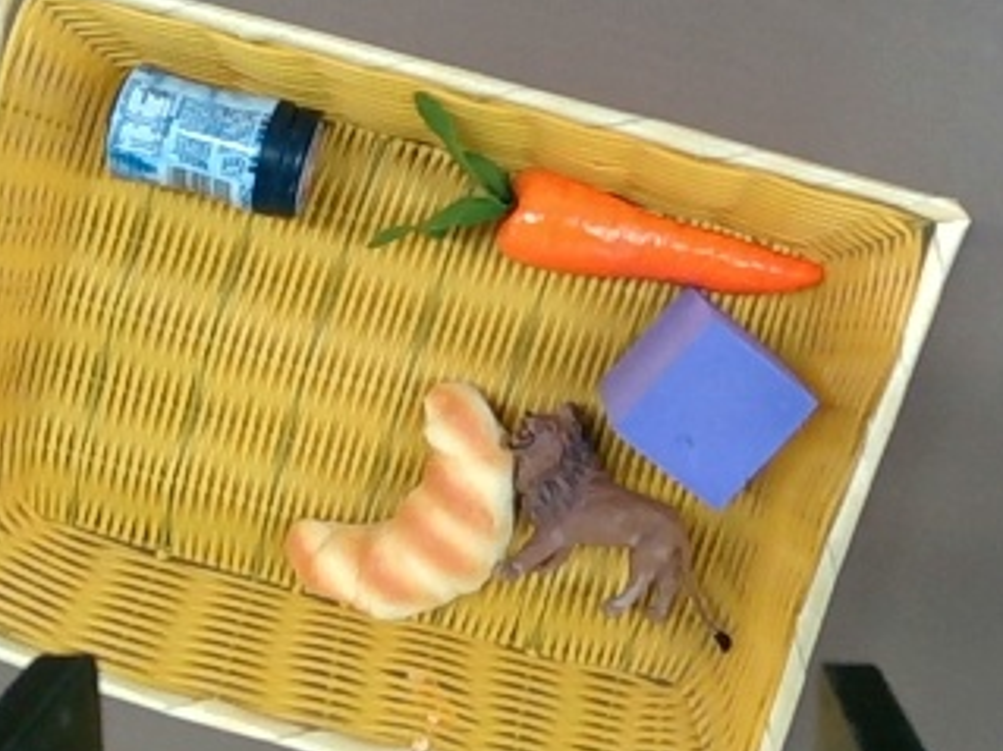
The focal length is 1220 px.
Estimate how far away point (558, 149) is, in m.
0.489
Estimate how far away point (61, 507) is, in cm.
55.6
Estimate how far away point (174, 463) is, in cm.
55.2
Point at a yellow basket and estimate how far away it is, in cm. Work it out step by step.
Position in the image: (136, 400)
Endpoints: (313, 748), (485, 82)
Size in pixels = sqrt((485 - 313)**2 + (748 - 82)**2) = 688 px
True size ~ 28.4 cm
Distance = focal length * true size / size in pixels = 1220 * 28.4 / 688 = 50.4 cm
